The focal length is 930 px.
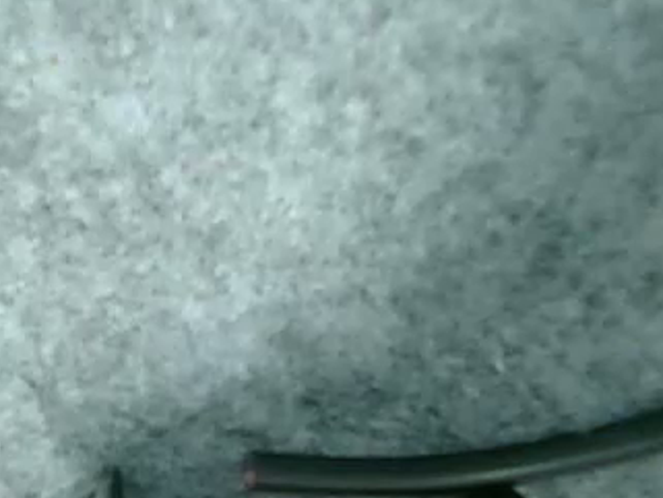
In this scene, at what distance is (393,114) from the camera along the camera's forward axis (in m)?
0.14

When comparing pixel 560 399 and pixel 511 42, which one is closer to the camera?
pixel 511 42

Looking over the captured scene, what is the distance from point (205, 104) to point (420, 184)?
0.03 m

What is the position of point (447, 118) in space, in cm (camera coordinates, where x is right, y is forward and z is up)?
(1.6, 13.9, 1.8)

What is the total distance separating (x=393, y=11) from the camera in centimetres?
13.3

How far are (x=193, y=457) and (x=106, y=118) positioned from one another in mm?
59

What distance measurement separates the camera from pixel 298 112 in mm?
136

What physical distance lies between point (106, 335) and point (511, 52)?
73mm

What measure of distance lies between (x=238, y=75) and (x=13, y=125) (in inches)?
1.30

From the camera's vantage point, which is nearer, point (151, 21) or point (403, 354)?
point (151, 21)

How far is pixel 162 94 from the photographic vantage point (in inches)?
5.25

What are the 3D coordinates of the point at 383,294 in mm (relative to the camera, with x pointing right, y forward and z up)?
(8, 148, -7)

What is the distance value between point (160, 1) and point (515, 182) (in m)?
0.06

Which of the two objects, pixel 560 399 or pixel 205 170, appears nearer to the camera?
pixel 205 170

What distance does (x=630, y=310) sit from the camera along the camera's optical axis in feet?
0.51

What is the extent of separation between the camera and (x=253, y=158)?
0.14 m

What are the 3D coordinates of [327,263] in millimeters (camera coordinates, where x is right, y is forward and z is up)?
(-1, 145, -2)

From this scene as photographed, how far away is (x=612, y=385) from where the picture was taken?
158mm

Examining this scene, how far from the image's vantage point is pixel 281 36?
0.13m

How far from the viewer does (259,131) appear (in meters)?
0.14
